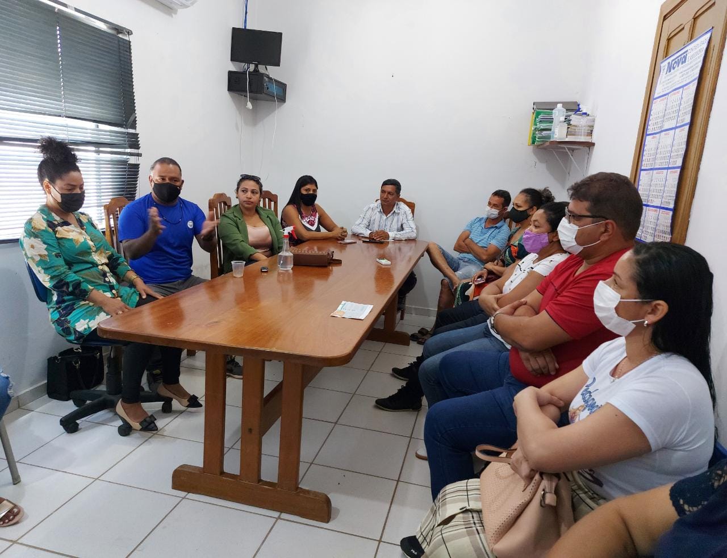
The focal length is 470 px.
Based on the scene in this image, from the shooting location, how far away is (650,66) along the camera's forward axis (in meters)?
2.30

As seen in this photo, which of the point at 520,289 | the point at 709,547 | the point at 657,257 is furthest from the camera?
the point at 520,289

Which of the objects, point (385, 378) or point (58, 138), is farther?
point (385, 378)

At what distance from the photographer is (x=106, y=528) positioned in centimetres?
168

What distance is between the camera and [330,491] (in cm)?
197

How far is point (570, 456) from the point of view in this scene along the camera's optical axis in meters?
1.03

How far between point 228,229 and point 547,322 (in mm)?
2239

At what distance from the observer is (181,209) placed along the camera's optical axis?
2932 millimetres

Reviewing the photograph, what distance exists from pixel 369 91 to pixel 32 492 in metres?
3.87

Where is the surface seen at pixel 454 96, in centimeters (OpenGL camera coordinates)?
(81, 164, -424)

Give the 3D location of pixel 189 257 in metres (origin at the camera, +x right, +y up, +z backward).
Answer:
(-1.11, 0.14, -3.00)

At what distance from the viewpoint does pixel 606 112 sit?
3145 mm

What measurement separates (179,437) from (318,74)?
11.5 feet

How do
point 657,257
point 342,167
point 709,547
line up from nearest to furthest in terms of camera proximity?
point 709,547
point 657,257
point 342,167

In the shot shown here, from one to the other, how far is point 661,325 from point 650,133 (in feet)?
5.09

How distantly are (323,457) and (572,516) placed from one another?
1347 millimetres

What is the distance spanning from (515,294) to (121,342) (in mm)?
1907

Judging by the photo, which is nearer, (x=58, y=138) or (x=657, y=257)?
(x=657, y=257)

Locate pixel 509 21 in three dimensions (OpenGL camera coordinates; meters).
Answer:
(1.25, 2.21, -4.05)

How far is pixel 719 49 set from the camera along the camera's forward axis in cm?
163

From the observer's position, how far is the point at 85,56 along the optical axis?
2668 millimetres

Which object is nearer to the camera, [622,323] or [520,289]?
[622,323]

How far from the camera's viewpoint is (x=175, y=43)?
343 cm
